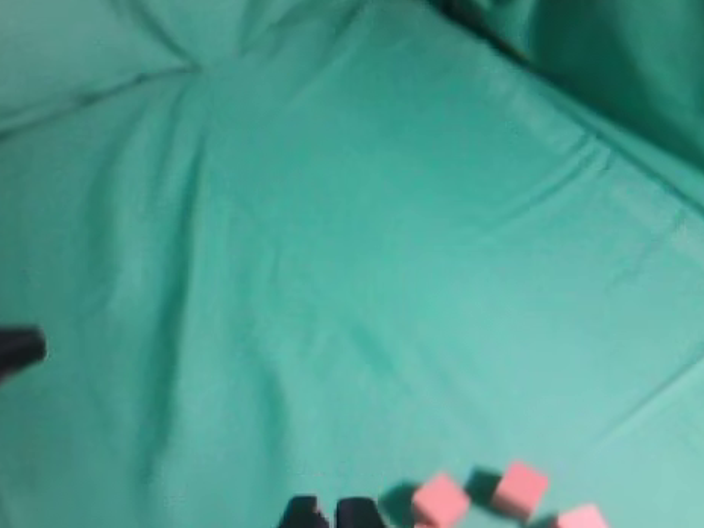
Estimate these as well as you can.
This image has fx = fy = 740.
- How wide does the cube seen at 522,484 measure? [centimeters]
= 2.8
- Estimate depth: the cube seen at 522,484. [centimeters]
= 53.9
